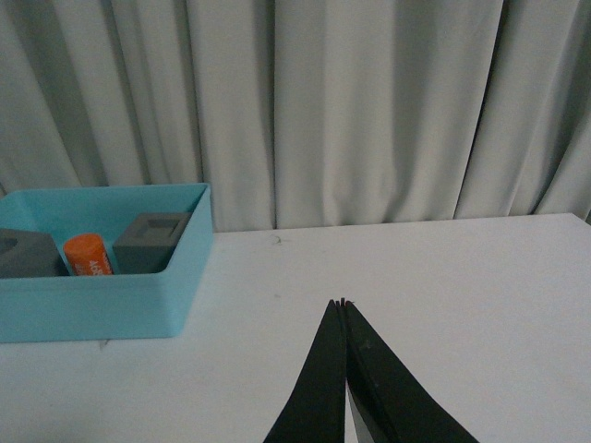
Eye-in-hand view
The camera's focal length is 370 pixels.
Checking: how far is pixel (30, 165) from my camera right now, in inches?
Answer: 22.1 in
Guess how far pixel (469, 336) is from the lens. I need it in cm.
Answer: 43.2 cm
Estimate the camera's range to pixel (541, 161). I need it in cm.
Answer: 60.9 cm
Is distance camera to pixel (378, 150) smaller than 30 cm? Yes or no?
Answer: no
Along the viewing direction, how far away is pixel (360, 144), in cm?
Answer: 56.9 cm
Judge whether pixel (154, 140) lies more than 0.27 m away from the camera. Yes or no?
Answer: yes
